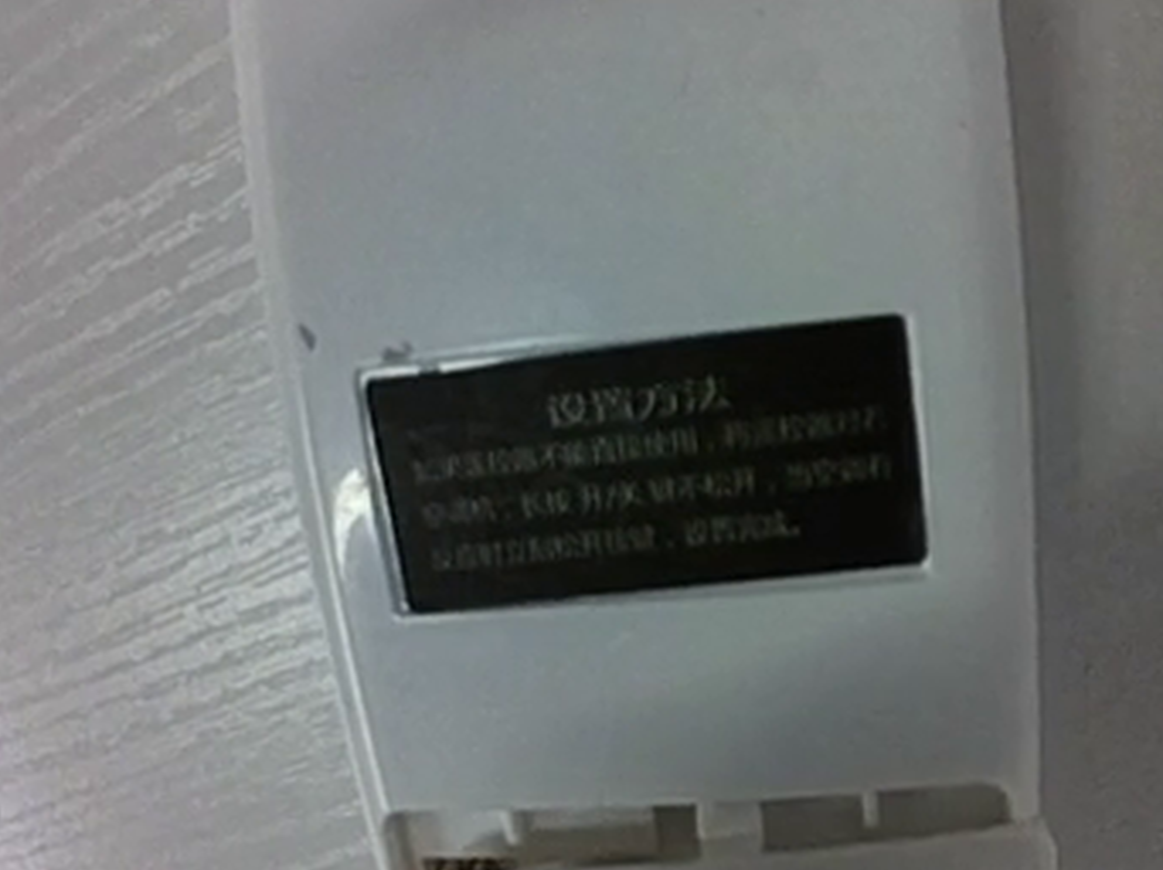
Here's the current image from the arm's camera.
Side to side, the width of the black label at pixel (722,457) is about 0.6 inches.
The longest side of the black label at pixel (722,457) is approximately 1.4 inches.
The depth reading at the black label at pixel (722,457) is 3.0 inches.
